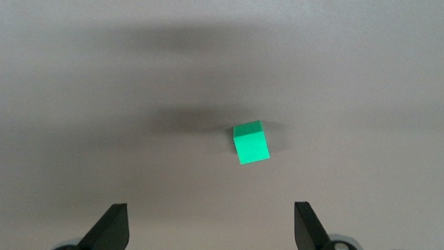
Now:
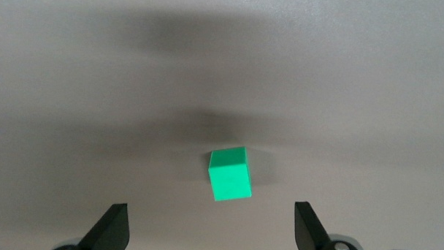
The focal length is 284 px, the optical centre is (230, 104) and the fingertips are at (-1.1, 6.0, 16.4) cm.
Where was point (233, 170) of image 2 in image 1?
[253, 138]
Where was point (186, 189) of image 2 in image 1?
[214, 159]
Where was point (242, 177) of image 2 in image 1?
[261, 143]
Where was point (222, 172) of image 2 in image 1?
[244, 140]
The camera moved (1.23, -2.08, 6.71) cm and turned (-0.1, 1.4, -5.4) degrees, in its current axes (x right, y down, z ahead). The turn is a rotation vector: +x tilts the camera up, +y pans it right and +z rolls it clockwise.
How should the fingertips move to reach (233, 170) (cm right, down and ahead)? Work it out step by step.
In image 1: (253, 138)
Lens distortion: small
Corrected for the turn = (253, 138) rotated by (0.1, -1.4, 5.4) degrees = (243, 139)
Disparity in y = 139 − 170 = -31 px
Pixels from centre = 139 − 104 = 35 px
Depth = (focal length × move down − pixels from centre × move ahead) / disparity = (284 × (-2.08) − 35 × 6.71) / (-31) = (-590.72 − 234.85) / (-31) = -825.57 / (-31) = 26.6 cm
Right of the camera = (x − centre x) × depth / focal length = (233 − 230) × 26.6 / 284 = 0.3 cm
Down from the camera = (y − centre y) × depth / focal length = (170 − 104) × 26.6 / 284 = 6.2 cm
Offset = (right, down, depth) − fingertips = (0.3, 6.2, 26.6) − (-1.1, 6.0, 16.4) = (1.4, 0.2, 10.2) cm
If I closed now, would that point be between the fingertips? no
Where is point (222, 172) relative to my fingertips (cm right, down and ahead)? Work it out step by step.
In image 1: (244, 140)
Lens distortion: small
Corrected for the turn = (244, 140) rotated by (0.1, -1.4, 5.4) degrees = (234, 140)
Disparity in y = 140 − 172 = -32 px
Pixels from centre = 140 − 104 = 36 px
Depth = (focal length × move down − pixels from centre × move ahead) / disparity = (284 × (-2.08) − 36 × 6.71) / (-32) = (-590.72 − 241.56) / (-32) = -832.28 / (-32) = 26.0 cm
Right of the camera = (x − centre x) × depth / focal length = (222 − 230) × 26.0 / 284 = -0.7 cm
Down from the camera = (y − centre y) × depth / focal length = (172 − 104) × 26.0 / 284 = 6.2 cm
Offset = (right, down, depth) − fingertips = (-0.7, 6.2, 26.0) − (-1.1, 6.0, 16.4) = (0.4, 0.2, 9.6) cm
If I closed now, would that point be between the fingertips? no
